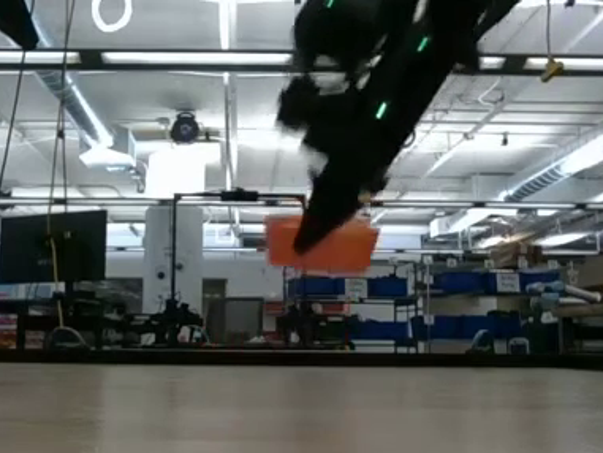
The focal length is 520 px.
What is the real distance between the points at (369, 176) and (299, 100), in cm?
10.2
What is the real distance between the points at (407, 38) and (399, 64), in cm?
2.1
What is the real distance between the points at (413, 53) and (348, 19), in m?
0.06
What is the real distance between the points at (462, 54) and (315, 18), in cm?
12.3
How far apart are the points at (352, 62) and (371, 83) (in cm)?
3.3
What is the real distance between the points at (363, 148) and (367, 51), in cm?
11.9
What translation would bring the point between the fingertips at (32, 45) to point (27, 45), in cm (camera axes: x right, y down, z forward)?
-0.6, -0.2, 0.5
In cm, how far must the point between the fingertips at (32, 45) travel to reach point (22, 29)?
1.9
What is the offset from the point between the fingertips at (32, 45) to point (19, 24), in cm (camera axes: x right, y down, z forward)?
-0.3, -0.8, -2.1
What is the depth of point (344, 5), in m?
0.43
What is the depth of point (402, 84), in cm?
41.6
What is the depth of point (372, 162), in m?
0.36
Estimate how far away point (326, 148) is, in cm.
37.2
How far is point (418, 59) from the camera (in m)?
0.41
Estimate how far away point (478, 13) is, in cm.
40.5
